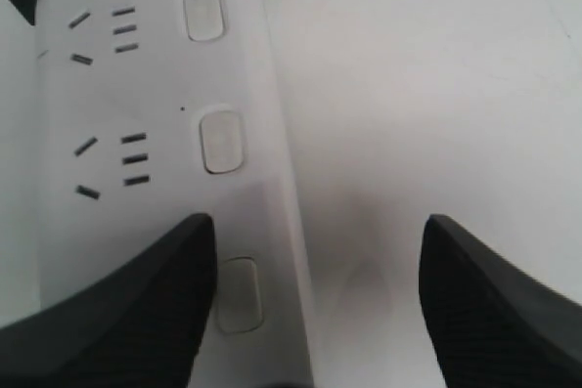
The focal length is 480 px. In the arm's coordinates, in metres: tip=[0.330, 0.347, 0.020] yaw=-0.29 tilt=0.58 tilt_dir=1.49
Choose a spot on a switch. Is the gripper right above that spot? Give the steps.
Switch: at (237, 294)
Spot straight below the gripper: (328, 267)
Gap right in the picture ≈ -0.020 m
Gap up in the picture ≈ -0.005 m
Picture right, in the arm's axes = (cos(yaw), sin(yaw)) = (cos(-0.29), sin(-0.29)) = (0.958, -0.286)
Picture up, in the arm's axes = (-sin(yaw), cos(yaw)) = (0.286, 0.958)
Move = gap right × picture right + gap up × picture up = -0.020 × (0.958, -0.286) + (-0.005) × (0.286, 0.958) = (-0.021, 0.001) m
Target = tip + move = (0.330, 0.347) + (-0.021, 0.001) = (0.309, 0.348) m
Distance to move = √((-0.021)² + 0.001²) = 0.021 m
Lined up (within 0.02 m)? 0.021 ≥ 0.02, so no
